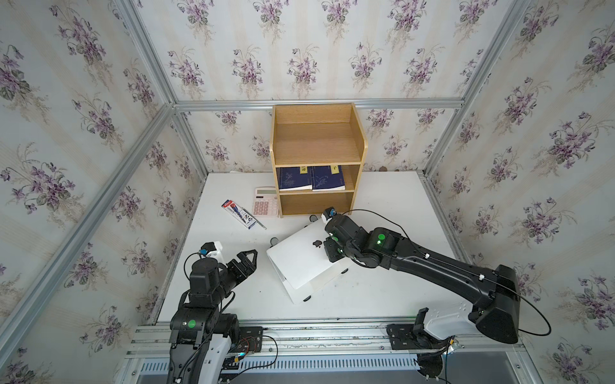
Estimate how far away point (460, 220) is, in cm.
104.8
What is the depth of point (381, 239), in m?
0.521
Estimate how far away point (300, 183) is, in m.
0.941
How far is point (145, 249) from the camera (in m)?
0.824
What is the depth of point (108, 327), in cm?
66.8
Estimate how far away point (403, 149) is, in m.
1.188
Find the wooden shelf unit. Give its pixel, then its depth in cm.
(332, 136), 91.5 cm
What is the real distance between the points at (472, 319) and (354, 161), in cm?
53.7
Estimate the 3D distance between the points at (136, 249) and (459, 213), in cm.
128.5
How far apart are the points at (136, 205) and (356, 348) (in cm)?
85.4
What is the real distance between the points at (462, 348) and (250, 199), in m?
0.962
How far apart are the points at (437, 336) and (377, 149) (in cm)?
82.6
